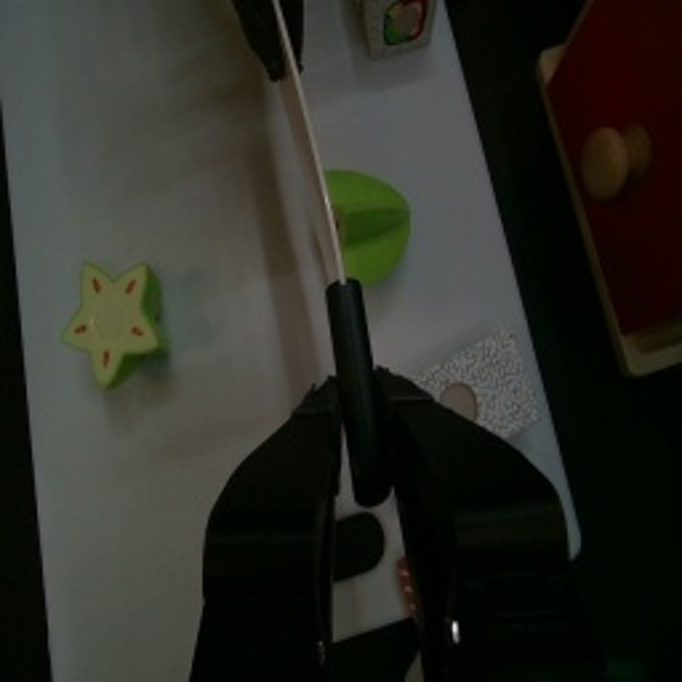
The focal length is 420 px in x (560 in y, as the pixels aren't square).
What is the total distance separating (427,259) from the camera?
0.229 meters

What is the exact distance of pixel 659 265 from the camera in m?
0.179

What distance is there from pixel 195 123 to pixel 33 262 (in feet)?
0.362

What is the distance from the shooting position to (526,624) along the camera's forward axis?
0.066 m

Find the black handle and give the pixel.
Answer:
(342,326)

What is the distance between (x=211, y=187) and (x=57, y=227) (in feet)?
0.300

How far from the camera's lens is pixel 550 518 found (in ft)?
0.234

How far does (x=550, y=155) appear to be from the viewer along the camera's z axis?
0.241 m

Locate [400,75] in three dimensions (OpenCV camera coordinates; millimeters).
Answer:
(36, -117, 245)

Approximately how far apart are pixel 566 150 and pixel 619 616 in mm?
179

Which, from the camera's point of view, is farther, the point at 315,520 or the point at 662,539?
the point at 662,539

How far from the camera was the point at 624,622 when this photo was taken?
20.4 centimetres

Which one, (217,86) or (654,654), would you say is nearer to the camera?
(654,654)

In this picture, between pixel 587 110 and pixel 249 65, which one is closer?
pixel 587 110

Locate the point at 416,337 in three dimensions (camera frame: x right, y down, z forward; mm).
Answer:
(41, -2, 223)

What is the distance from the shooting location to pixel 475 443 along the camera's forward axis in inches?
3.55

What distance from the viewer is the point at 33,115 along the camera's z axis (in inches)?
9.86

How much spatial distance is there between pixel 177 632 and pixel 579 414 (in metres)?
0.227
